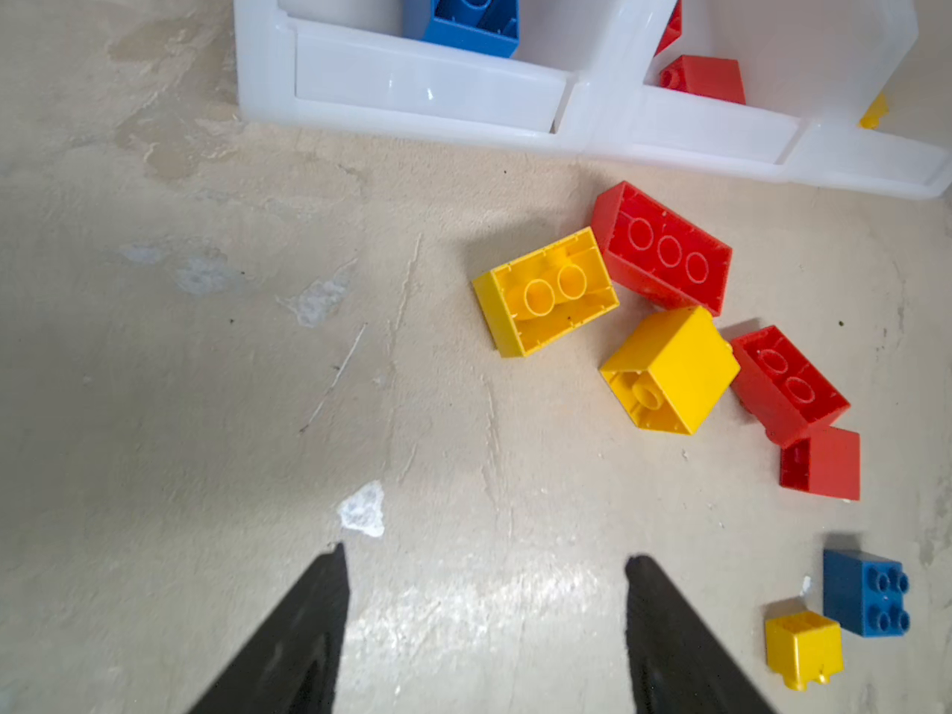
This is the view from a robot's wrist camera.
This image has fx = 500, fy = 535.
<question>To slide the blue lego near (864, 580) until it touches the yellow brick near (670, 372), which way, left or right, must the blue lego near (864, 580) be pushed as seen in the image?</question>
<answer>left</answer>
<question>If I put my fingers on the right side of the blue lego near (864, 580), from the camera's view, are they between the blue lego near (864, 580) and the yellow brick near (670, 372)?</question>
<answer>no</answer>
